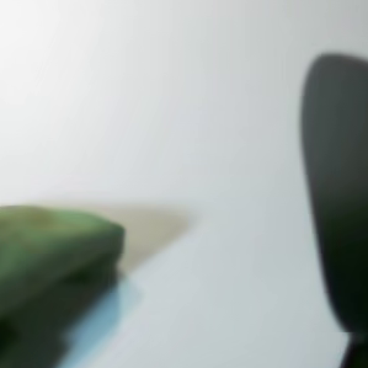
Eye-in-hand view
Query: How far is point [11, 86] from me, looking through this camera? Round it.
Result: around 36 centimetres
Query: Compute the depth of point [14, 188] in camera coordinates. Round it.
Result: around 32 centimetres
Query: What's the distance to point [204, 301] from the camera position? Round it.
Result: around 32 centimetres
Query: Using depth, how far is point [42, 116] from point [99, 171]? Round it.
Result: around 4 centimetres
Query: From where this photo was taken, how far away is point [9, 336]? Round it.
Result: around 28 centimetres
